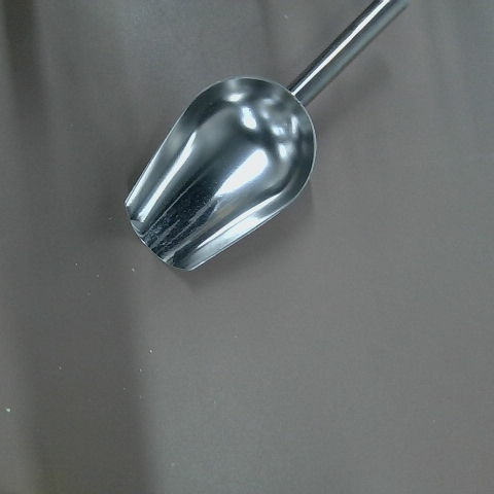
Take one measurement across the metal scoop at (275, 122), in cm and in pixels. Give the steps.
Physical size ≈ 8.0 cm
Endpoints: (222, 81), (314, 152)
Size in the image = √((314 − 222)² + (152 − 81)²) = 116 px
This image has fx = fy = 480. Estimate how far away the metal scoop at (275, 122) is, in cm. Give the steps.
Distance from the camera = focal length × physical size / size in the image = 480 × 8.0 / 116 = 33.1 cm
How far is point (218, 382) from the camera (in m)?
0.359
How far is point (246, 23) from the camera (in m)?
0.364
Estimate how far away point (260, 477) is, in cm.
35.7
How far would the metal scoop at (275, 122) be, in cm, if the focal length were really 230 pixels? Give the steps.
Distance from the camera = focal length × physical size / size in the image = 230 × 8.0 / 116 = 15.9 cm
